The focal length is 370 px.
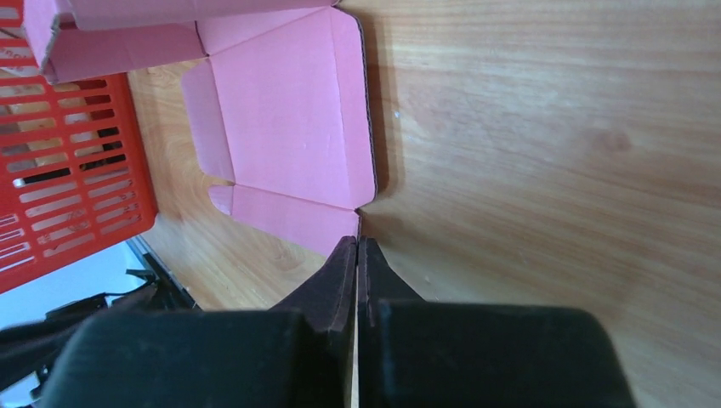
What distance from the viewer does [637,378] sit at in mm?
94

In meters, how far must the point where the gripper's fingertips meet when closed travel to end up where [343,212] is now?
0.02

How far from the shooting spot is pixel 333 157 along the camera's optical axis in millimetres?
157

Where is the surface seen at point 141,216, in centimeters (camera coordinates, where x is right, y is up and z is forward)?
(-24.6, -1.6, 41.5)

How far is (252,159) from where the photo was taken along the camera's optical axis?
21.2cm

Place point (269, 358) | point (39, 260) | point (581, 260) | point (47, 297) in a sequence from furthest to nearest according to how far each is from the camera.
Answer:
point (47, 297) > point (39, 260) > point (581, 260) > point (269, 358)

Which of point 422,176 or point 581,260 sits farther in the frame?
point 422,176

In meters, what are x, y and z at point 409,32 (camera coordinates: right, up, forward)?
(0.017, 0.053, 0.114)

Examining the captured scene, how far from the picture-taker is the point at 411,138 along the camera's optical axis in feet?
0.41

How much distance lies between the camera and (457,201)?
11.9 cm

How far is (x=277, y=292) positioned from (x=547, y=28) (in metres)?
0.21

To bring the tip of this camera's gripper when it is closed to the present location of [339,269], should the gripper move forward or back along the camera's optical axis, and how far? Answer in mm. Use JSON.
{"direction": "back", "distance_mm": 46}

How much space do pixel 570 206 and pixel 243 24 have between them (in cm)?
16.3

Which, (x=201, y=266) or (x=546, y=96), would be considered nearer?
(x=546, y=96)

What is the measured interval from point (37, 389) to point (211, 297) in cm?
20.4

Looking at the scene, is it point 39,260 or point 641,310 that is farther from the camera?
point 39,260

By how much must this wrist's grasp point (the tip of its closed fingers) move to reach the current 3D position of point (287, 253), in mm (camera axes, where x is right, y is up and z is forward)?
(-35, -13, 68)

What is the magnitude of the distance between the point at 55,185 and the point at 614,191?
1.426 feet

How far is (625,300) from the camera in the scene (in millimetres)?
90

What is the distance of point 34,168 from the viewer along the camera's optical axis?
328 mm

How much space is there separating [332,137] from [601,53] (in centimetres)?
9.8

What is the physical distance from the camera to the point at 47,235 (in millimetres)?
352

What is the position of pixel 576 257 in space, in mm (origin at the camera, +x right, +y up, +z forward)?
(58, -15, 96)

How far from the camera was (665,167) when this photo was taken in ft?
0.25

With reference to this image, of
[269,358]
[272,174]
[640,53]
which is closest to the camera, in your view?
[269,358]

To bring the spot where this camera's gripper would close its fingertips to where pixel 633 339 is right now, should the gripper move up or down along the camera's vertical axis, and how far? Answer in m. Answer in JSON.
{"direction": "down", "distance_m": 0.017}
